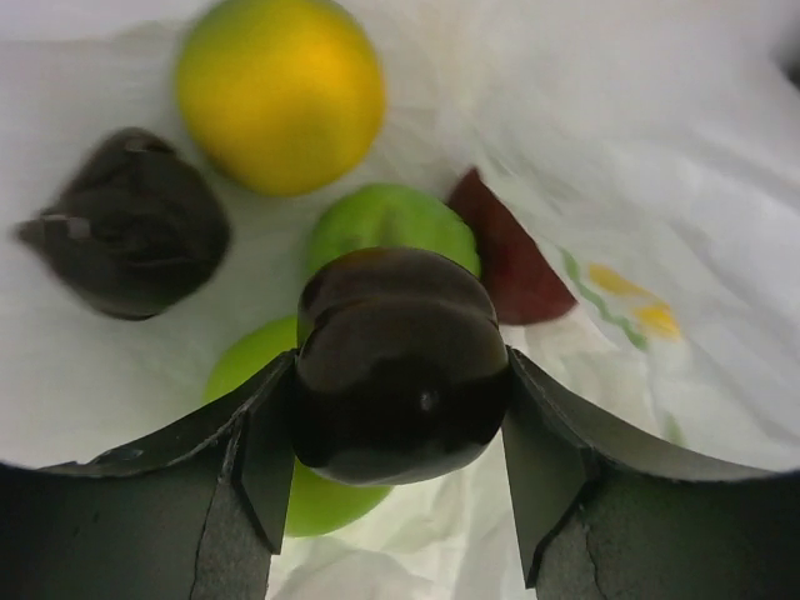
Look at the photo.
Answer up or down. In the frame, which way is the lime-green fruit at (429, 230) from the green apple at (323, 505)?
up
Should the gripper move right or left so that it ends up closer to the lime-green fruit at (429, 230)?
right
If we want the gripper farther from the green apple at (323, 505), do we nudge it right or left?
right
